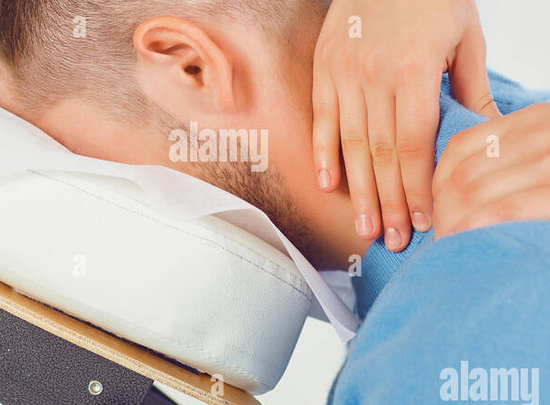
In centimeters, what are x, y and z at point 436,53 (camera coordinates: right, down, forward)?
(14, -13, 83)

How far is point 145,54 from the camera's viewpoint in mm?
867

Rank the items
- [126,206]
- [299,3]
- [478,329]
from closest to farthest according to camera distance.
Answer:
[478,329]
[126,206]
[299,3]

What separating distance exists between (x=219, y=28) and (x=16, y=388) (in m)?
0.38

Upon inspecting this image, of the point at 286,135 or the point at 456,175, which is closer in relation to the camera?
the point at 456,175

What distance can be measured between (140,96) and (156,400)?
0.36 meters

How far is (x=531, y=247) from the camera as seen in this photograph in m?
0.66

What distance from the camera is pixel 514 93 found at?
948mm

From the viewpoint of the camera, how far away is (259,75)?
893 mm

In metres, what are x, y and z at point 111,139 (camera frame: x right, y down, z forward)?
(-0.16, -0.06, 0.91)

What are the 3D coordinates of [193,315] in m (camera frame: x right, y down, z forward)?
(-0.07, 0.09, 0.78)

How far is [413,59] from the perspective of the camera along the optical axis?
818 mm

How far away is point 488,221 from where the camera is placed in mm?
688

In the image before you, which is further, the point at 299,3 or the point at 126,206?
the point at 299,3

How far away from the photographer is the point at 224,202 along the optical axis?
0.79 metres

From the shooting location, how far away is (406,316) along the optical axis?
676mm

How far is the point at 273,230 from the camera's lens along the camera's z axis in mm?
845

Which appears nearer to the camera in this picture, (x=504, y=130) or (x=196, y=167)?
(x=504, y=130)

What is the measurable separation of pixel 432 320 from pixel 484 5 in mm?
1854

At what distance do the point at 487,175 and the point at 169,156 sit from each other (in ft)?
1.06

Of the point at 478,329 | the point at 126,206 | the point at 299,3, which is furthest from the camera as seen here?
the point at 299,3

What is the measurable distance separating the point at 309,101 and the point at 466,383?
37 cm

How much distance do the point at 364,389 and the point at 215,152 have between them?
0.98 feet
